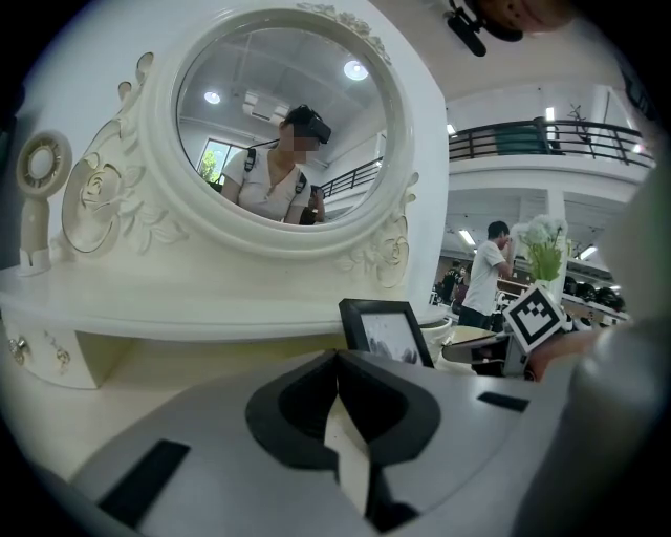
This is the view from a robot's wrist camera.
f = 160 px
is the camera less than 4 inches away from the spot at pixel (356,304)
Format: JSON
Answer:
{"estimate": false}
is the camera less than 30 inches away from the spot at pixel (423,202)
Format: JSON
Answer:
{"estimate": true}
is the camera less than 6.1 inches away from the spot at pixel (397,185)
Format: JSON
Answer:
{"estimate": false}
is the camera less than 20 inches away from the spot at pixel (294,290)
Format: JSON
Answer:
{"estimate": true}
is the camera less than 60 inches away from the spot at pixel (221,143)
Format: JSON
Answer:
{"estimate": false}
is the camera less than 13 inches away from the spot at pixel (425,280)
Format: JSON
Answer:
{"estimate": false}
